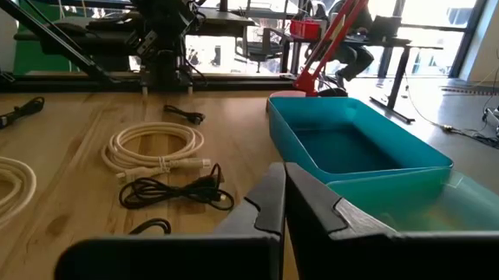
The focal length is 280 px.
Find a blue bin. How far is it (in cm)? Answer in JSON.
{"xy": [335, 137], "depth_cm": 53.7}
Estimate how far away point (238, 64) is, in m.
3.324
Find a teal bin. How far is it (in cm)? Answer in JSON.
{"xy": [431, 199], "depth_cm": 34.1}
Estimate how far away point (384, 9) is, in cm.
397.0
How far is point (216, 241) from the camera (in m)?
0.035
